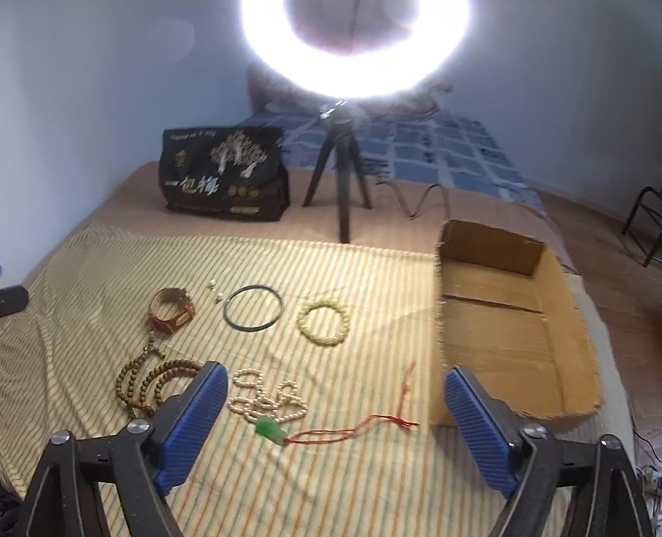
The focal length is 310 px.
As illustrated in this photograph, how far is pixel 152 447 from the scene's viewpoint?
0.06 m

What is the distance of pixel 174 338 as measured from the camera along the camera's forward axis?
0.992ft

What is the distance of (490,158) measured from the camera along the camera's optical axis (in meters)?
0.87

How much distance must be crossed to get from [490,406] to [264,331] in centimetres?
26.8

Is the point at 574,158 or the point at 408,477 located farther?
the point at 574,158

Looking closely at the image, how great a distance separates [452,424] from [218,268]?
334mm

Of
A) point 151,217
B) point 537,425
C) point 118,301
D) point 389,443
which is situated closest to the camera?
point 537,425

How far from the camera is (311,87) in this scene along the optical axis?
349 mm

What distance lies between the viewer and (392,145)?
0.85 metres

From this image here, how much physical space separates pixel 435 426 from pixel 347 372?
0.10 metres

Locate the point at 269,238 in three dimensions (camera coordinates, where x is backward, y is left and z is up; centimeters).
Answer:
(-45.1, 9.1, 4.6)

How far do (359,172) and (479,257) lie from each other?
0.750 feet

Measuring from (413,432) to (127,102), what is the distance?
83.9cm

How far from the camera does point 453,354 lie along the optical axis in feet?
0.96

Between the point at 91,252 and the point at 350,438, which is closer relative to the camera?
the point at 350,438

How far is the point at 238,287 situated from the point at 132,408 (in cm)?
19.4

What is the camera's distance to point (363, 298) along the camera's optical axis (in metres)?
0.36

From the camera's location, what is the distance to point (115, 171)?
0.57 meters

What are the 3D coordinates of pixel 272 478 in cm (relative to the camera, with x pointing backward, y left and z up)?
(-20.3, 4.8, -17.0)

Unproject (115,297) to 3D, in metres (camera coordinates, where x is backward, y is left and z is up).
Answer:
(-0.342, 0.294, -0.037)

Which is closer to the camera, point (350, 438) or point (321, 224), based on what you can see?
point (350, 438)

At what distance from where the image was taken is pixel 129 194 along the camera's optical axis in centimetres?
57.0

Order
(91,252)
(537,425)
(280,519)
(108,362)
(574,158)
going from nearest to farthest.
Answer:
(537,425) → (280,519) → (108,362) → (91,252) → (574,158)
